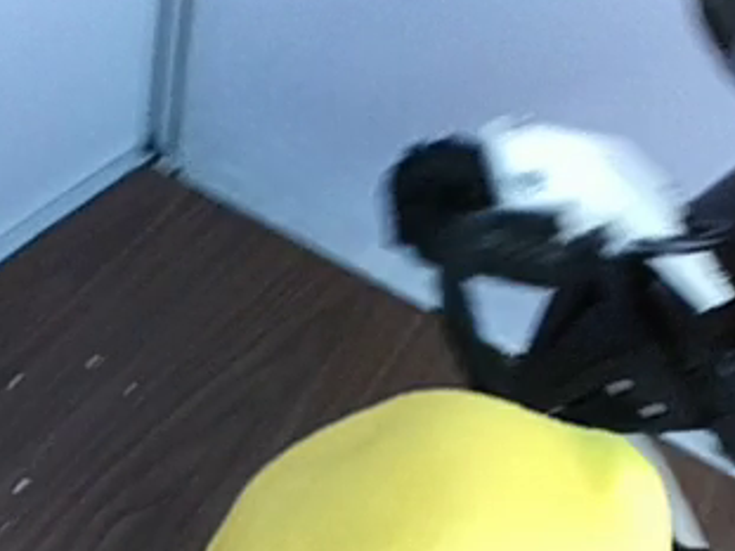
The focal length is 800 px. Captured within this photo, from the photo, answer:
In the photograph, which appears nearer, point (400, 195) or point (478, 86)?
point (400, 195)

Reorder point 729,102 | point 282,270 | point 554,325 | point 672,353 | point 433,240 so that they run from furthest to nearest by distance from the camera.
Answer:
point 282,270, point 729,102, point 554,325, point 672,353, point 433,240

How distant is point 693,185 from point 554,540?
1.787ft

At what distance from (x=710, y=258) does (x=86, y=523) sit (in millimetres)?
389

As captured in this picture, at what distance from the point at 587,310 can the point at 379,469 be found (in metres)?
0.170

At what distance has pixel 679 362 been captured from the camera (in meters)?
0.225

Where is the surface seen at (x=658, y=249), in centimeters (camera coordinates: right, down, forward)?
(8.6, -0.8, 22.5)

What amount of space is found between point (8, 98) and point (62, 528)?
329mm

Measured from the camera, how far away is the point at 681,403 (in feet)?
0.793

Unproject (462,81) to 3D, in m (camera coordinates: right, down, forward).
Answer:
(0.074, -0.153, 0.614)

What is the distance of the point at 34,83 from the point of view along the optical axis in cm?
58.5

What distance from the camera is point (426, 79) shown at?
2.055 ft

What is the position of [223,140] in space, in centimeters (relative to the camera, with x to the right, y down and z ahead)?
(-13.9, -13.1, 75.4)

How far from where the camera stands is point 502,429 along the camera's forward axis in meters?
0.094

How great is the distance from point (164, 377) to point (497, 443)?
485mm

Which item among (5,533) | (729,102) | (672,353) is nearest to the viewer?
(672,353)

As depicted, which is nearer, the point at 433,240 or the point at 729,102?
the point at 433,240

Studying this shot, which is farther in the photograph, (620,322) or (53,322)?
(53,322)

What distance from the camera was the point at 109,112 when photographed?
0.691 meters

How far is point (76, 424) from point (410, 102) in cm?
36.2

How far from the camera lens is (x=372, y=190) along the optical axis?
70.7 centimetres

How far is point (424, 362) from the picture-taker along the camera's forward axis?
61.6 cm

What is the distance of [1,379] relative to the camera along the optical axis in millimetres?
510
